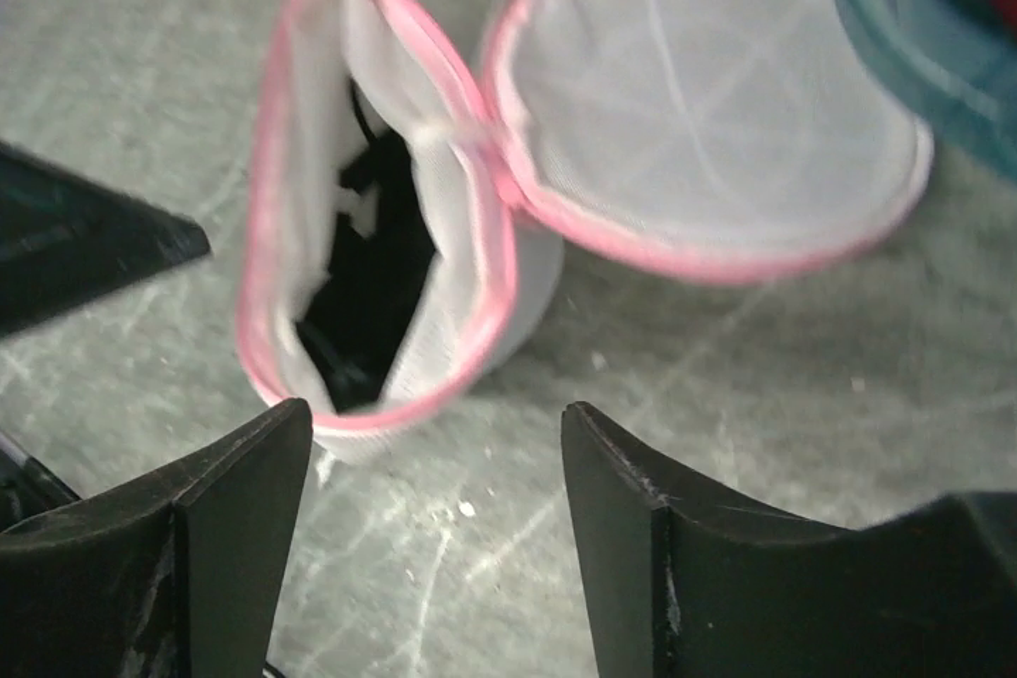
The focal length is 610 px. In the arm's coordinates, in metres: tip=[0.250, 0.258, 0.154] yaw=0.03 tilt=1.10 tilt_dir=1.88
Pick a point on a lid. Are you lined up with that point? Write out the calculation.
Lid: pixel (712, 149)
Spot straight below the gripper: (597, 423)
Offset right in the image ≈ 0.054 m
Offset up in the image ≈ 0.115 m
Image right, in the arm's axes = (cos(yaw), sin(yaw)) = (cos(0.03), sin(0.03)) = (1.000, 0.030)
Image up, in the arm's axes = (-sin(yaw), cos(yaw)) = (-0.030, 1.000)
Move = offset right * image right + offset up * image up = 0.054 * (1.000, 0.030) + 0.115 * (-0.030, 1.000) = (0.051, 0.117) m
New position = tip + move = (0.250, 0.258) + (0.051, 0.117) = (0.301, 0.375) m
Length of the move = sqrt(0.051^2 + 0.117^2) = 0.128 m
Lined up (within 0.02 m)? 0.128 >= 0.02, so no
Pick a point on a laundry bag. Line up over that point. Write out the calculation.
Laundry bag: pixel (675, 133)
Spot straight below the gripper: (597, 423)
Offset right in the image ≈ 0.041 m
Offset up in the image ≈ 0.123 m
Image right, in the arm's axes = (cos(yaw), sin(yaw)) = (cos(0.03), sin(0.03)) = (1.000, 0.030)
Image up, in the arm's axes = (-sin(yaw), cos(yaw)) = (-0.030, 1.000)
Move = offset right * image right + offset up * image up = 0.041 * (1.000, 0.030) + 0.123 * (-0.030, 1.000) = (0.037, 0.124) m
New position = tip + move = (0.250, 0.258) + (0.037, 0.124) = (0.287, 0.382) m
Length of the move = sqrt(0.037^2 + 0.124^2) = 0.129 m
Lined up to begin with (within 0.02 m)? 0.129 >= 0.02, so no
